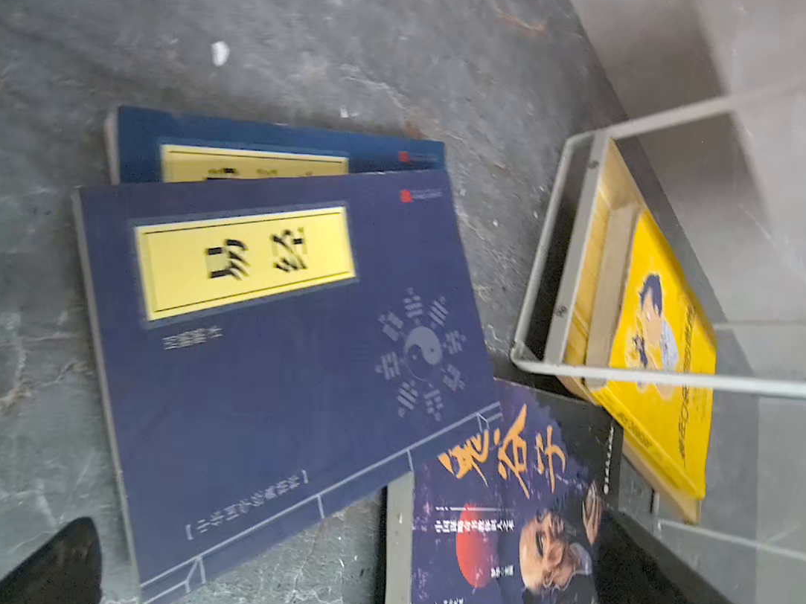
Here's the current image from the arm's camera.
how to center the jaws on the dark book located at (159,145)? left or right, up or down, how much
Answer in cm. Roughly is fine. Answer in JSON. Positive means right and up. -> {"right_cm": -7, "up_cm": 4}
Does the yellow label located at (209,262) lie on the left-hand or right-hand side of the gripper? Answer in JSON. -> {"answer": "left"}
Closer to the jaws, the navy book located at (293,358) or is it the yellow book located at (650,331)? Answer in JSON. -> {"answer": "navy book"}
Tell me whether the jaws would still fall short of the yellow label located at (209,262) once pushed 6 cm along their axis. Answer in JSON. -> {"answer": true}
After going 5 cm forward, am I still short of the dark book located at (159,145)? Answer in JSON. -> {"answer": true}
